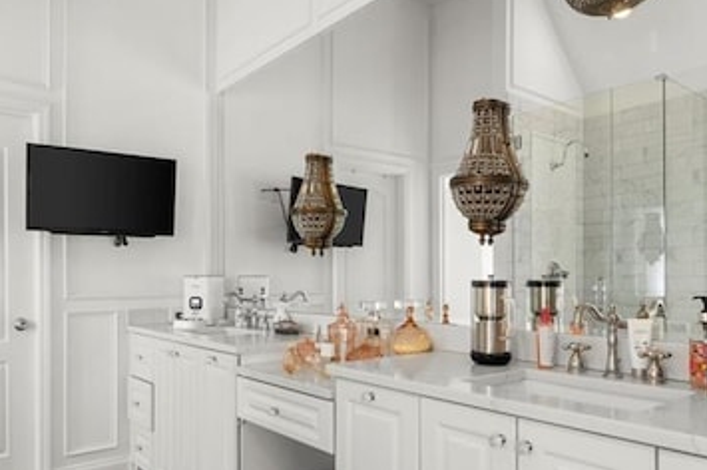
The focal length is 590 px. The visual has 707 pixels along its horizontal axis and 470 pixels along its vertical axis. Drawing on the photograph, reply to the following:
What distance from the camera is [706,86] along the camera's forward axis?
169cm

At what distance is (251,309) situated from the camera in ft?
10.7

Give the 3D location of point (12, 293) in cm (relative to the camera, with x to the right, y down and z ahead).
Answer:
(-183, 32, 306)

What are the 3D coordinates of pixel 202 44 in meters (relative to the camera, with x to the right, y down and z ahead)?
(-0.97, -1.19, 3.80)

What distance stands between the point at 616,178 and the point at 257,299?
205cm

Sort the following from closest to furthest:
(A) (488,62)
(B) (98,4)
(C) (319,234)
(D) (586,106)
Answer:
1. (D) (586,106)
2. (A) (488,62)
3. (C) (319,234)
4. (B) (98,4)

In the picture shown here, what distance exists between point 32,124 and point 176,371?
1.60m

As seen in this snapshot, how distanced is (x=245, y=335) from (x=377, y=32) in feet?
5.27

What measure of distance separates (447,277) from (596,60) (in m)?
0.94

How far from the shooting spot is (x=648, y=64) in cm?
183

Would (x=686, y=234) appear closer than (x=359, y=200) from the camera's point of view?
Yes

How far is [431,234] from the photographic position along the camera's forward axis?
251 cm

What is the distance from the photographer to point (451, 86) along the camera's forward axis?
253 centimetres

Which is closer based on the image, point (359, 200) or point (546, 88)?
point (546, 88)

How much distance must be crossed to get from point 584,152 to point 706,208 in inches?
16.8

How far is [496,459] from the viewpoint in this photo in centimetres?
132

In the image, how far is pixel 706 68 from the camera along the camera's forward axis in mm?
1697

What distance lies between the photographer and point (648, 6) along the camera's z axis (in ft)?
5.97

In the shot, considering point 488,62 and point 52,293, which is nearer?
point 488,62

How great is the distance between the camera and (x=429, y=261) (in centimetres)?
250

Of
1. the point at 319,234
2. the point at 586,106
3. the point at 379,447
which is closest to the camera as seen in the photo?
the point at 379,447

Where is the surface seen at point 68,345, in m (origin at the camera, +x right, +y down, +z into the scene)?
(-1.59, 0.62, 3.18)

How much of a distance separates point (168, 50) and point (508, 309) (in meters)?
2.75
